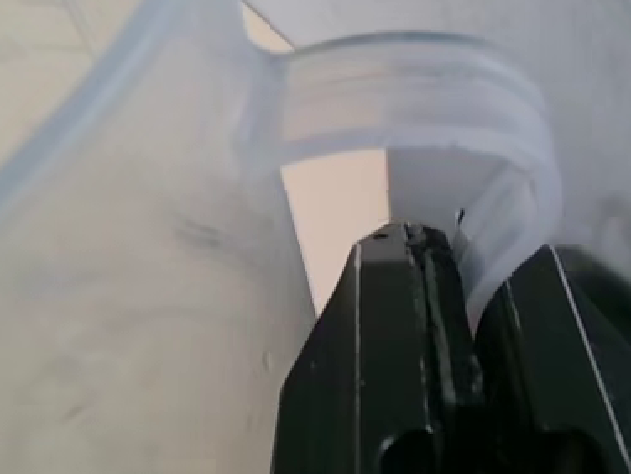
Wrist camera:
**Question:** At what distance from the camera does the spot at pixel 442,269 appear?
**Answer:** About 70 mm from the camera.

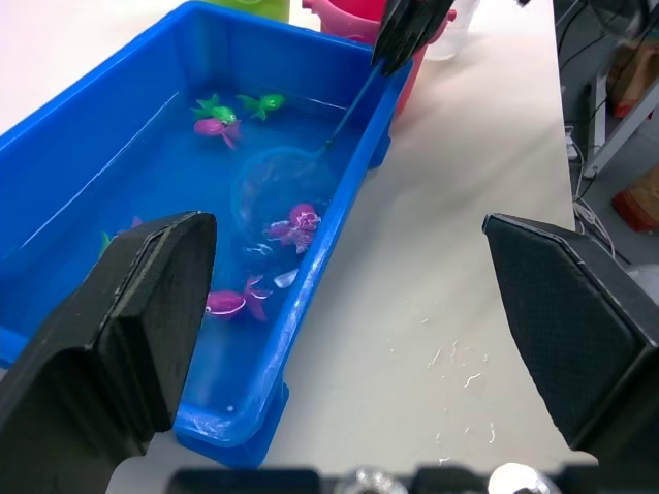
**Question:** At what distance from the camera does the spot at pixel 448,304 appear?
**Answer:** About 288 mm from the camera.

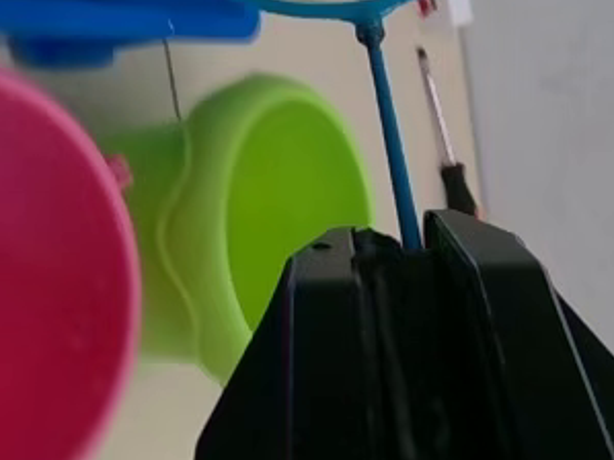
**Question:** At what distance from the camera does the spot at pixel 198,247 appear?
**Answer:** About 252 mm from the camera.

